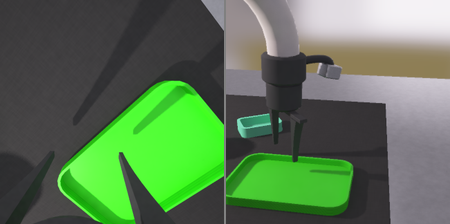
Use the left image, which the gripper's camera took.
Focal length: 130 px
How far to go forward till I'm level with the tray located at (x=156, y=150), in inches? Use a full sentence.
Looking down the gripper's axis, the fingertips are behind the tray located at (x=156, y=150) by 0.6 in.
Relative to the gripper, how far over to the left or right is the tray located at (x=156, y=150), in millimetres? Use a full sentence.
The left/right displacement of the tray located at (x=156, y=150) relative to the tool tip is 86 mm to the right.
